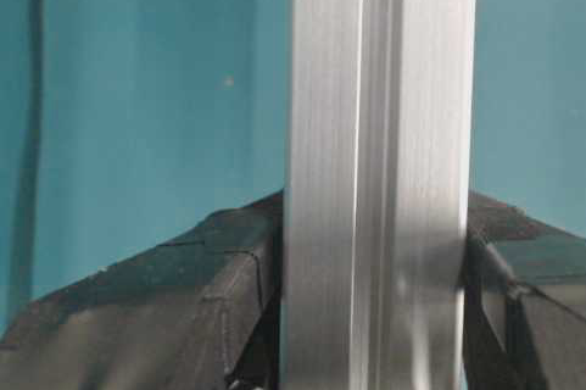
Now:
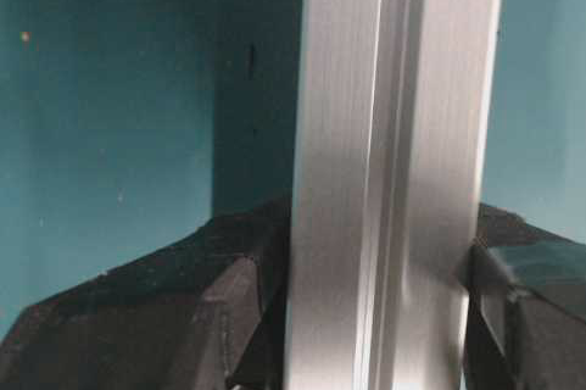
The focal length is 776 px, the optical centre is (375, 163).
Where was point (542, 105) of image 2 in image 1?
[484, 107]
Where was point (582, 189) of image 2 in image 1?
[507, 150]
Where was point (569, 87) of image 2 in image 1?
[497, 98]
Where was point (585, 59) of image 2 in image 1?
[504, 84]
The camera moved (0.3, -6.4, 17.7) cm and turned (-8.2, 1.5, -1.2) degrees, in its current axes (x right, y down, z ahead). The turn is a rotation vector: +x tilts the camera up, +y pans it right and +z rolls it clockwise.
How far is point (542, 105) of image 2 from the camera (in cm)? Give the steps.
Same point in image 1: (484, 107)
Lens distortion: small
Without the rotation = (484, 107) rotated by (8.2, -1.5, 1.2) degrees = (468, -4)
Parallax in y = -4 - 105 = -109 px
Pixels from centre = -4 - 163 = -167 px
Depth = (focal length × move down - pixels from centre × move ahead) / parallax = (776 × (-6.4) - (-167) × 17.7) / (-109) = (-4966.4 - (-2955.9)) / (-109) = -2010.5 / (-109) = 18.4 cm
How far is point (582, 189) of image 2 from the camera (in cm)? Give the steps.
Same point in image 1: (507, 150)
Lens distortion: small
Without the rotation = (507, 150) rotated by (8.2, -1.5, 1.2) degrees = (489, 41)
Parallax in y = 41 - 189 = -148 px
Pixels from centre = 41 - 163 = -122 px
Depth = (focal length × move down - pixels from centre × move ahead) / parallax = (776 × (-6.4) - (-122) × 17.7) / (-148) = (-4966.4 - (-2159.4)) / (-148) = -2807 / (-148) = 19.0 cm
